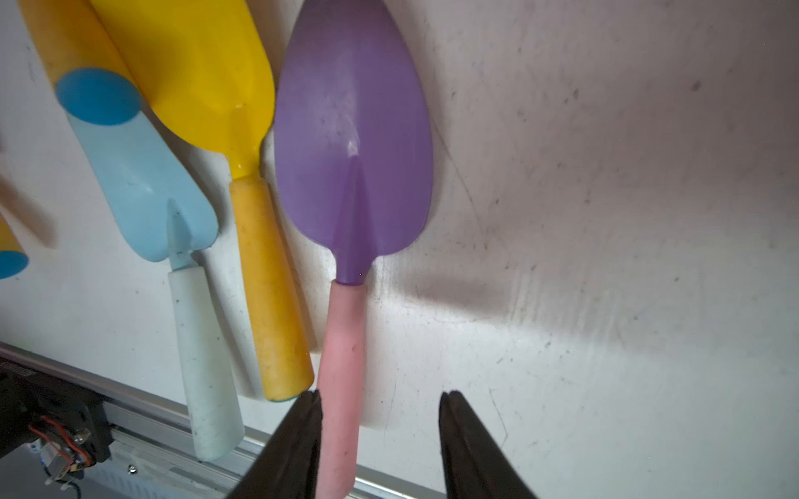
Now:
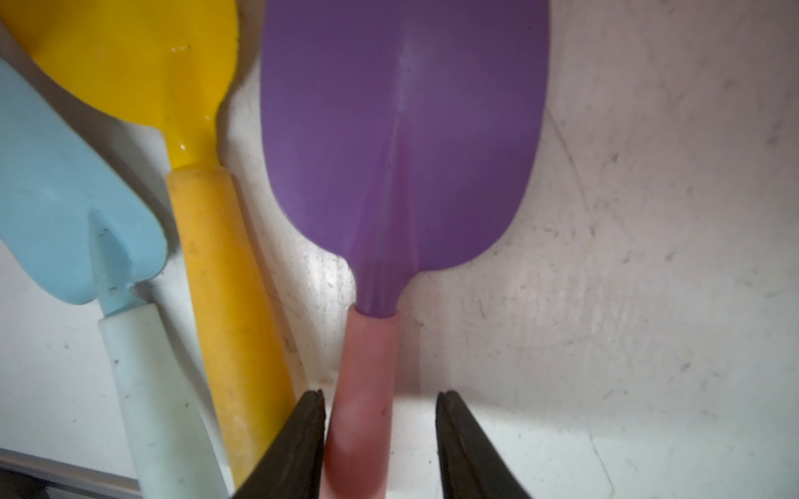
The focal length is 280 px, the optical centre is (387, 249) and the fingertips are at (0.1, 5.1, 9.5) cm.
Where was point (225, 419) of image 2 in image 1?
[259, 339]
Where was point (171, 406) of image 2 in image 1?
[208, 336]
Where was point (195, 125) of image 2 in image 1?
[247, 153]
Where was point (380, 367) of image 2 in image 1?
[354, 319]
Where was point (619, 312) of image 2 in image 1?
[504, 302]
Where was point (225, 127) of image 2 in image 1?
[263, 154]
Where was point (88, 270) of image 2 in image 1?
[165, 239]
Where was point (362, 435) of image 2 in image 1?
[341, 362]
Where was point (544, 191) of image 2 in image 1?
[455, 217]
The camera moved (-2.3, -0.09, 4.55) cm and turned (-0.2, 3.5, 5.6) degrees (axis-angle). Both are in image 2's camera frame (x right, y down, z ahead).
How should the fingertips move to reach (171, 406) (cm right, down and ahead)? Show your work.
In image 1: (208, 336)
Lens distortion: small
Without the rotation = (208, 336) rotated by (0.2, -3.5, -5.6) degrees = (193, 357)
Parallax in y = 357 - 406 = -49 px
Pixels from centre = 357 - 249 = 108 px
Depth = (focal length · move down - pixels from centre · move ahead) / parallax = (280 · (-0.09) - 108 · 4.55) / (-49) = (-25.2 - 491.4) / (-49) = -516.6 / (-49) = 10.5 cm
Right of the camera ≈ -8.1 cm
Down from the camera ≈ 5.5 cm
Offset = (right, down, depth) - fingertips = (-8.1, 5.5, 10.5) - (0.1, 5.1, 9.5) = (-8.2, 0.4, 1.0) cm
If I closed now, would that point be between the fingertips? no
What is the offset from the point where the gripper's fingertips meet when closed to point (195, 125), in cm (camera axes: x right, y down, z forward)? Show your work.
In image 1: (247, 153)
Lens distortion: small
Without the rotation = (247, 153) rotated by (0.2, -3.5, -5.6) degrees = (216, 164)
Parallax in y = 164 - 125 = 39 px
Pixels from centre = 164 - 249 = -85 px
Depth = (focal length · move down - pixels from centre · move ahead) / parallax = (280 · (-0.09) - (-85) · 4.55) / 39 = (-25.2 - (-386.75)) / 39 = 361.55 / 39 = 9.3 cm
Right of the camera ≈ -6.3 cm
Down from the camera ≈ -3.8 cm
Offset = (right, down, depth) - fingertips = (-6.3, -3.8, 9.3) - (0.1, 5.1, 9.5) = (-6.4, -8.9, -0.2) cm
If I closed now, would that point be between the fingertips? no
